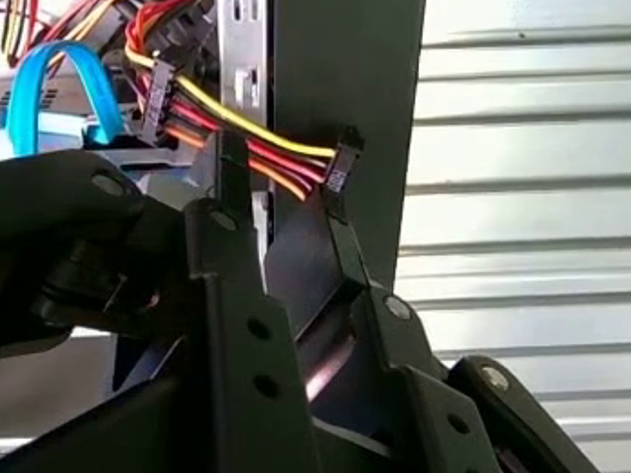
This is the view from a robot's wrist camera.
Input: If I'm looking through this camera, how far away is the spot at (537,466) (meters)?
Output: 0.111 meters.
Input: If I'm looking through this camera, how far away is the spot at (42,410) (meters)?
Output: 0.257 meters.
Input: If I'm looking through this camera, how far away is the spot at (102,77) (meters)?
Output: 0.228 meters.
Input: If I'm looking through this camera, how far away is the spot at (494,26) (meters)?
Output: 0.361 meters.
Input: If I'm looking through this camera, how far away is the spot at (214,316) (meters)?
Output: 0.092 meters.
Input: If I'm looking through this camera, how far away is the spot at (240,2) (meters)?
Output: 0.171 meters.
